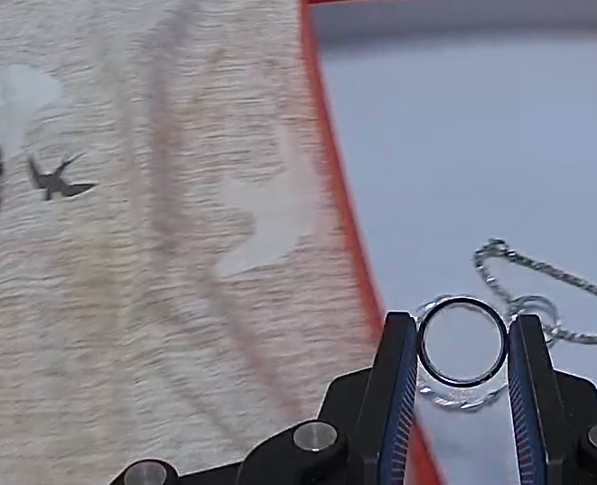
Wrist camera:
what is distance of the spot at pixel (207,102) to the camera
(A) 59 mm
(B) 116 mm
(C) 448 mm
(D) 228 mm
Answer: (D)
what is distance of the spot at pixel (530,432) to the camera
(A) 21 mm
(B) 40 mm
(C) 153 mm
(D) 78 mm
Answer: (D)
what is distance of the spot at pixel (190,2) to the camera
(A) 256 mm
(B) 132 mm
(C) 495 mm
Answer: (A)
